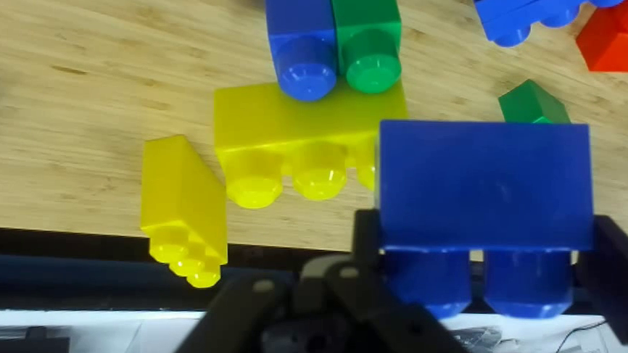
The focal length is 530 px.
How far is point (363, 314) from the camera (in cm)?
10.0
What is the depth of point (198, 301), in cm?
65.4
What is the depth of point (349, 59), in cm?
24.8
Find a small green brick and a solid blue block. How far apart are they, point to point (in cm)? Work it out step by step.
Small green brick: pixel (531, 106), depth ≈ 42.2 cm
Solid blue block: pixel (482, 182), depth ≈ 15.4 cm
Offset across the image ≈ 10.3 cm
Depth offset = 42.2 - 15.4 = 26.8 cm
Total distance = sqrt(offset across the image^2 + depth offset^2) = sqrt(10.3^2 + 26.8^2) = 28.7 cm
